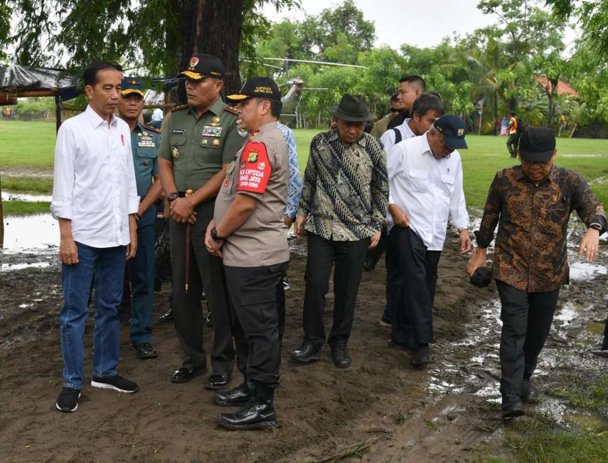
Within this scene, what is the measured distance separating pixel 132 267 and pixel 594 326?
440 centimetres

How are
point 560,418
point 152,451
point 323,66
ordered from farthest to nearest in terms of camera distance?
point 323,66 > point 560,418 > point 152,451

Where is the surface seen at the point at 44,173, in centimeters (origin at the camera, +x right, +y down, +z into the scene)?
(-718, -160, 2005)

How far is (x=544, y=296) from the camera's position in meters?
4.77

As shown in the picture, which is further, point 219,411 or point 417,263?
point 417,263

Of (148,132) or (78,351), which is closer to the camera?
(78,351)

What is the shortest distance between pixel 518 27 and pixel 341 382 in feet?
198

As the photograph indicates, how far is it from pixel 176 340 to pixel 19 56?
6.78 m

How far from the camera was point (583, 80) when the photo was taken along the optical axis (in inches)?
1496

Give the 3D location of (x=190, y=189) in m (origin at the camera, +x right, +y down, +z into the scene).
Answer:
(-0.75, -0.28, 4.79)

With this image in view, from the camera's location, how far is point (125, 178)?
466 cm

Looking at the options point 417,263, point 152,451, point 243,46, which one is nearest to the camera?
point 152,451

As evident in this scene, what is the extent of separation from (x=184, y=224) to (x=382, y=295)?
11.4ft

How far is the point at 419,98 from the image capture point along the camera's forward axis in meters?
6.28

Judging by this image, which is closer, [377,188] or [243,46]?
[377,188]

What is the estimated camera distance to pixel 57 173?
4.29 meters

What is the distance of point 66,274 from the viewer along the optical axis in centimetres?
441

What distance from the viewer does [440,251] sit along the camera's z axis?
5812 mm

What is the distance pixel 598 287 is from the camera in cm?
845

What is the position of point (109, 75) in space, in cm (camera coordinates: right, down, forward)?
(-119, -95, 442)

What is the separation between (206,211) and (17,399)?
170 centimetres

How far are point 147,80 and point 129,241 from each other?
576cm

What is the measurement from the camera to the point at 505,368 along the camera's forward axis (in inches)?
185
